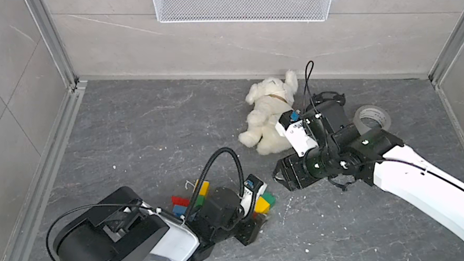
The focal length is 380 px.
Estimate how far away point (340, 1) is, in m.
1.051
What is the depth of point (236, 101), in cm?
117.3
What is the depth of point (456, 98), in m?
1.192
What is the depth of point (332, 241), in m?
0.896
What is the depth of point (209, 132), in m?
1.092
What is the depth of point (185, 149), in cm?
106.5
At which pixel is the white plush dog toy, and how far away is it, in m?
(268, 96), 1.072 m
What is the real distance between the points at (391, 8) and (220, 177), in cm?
66.9
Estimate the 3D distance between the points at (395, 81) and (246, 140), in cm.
56.0
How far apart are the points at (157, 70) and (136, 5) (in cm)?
25.6
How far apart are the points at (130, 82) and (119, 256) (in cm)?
81.5
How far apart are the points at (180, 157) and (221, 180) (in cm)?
13.2
